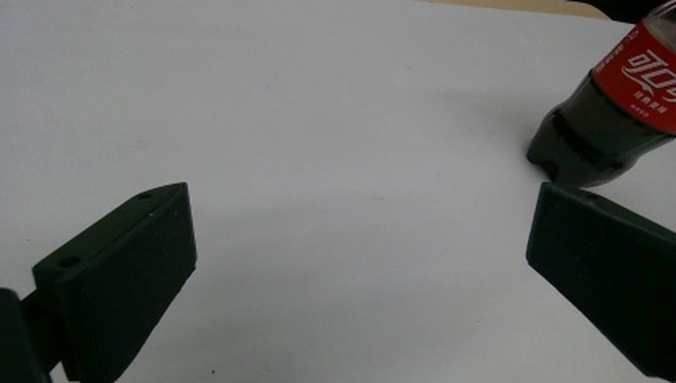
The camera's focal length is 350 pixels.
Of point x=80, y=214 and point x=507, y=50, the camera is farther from point x=507, y=50.
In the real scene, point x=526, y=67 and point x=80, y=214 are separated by 37.2 cm, point to point.
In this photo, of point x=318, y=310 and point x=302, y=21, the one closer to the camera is point x=318, y=310.
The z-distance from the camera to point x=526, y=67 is 33.5 cm.
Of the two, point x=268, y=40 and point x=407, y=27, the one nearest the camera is point x=268, y=40.
